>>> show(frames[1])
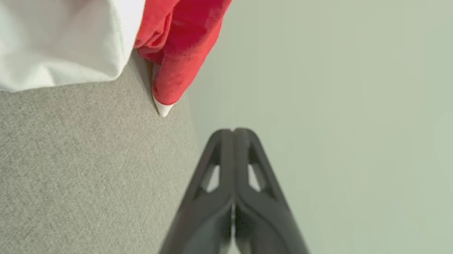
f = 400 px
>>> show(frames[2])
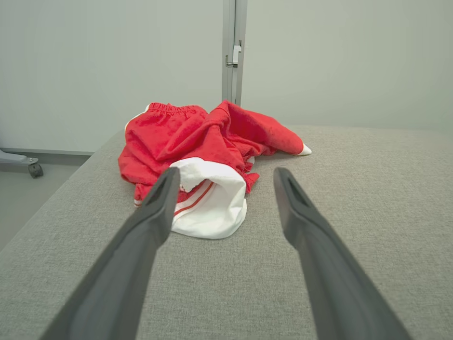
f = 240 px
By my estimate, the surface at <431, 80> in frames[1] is 73.7 cm from the camera.
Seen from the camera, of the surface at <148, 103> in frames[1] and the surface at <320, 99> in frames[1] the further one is the surface at <320, 99> in frames[1].
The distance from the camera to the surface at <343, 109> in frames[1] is 80.6 cm.
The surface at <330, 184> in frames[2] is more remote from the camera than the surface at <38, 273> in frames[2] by 8.7 cm.
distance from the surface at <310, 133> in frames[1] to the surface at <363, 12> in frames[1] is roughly 27.0 cm
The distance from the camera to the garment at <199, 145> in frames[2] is 26.1 cm.
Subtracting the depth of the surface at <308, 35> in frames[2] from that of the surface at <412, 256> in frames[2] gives -42.3 cm.
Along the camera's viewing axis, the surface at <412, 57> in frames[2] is 66.3 cm out.
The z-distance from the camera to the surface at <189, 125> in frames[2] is 29.6 cm.
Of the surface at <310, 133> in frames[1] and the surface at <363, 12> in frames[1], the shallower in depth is the surface at <363, 12> in frames[1].
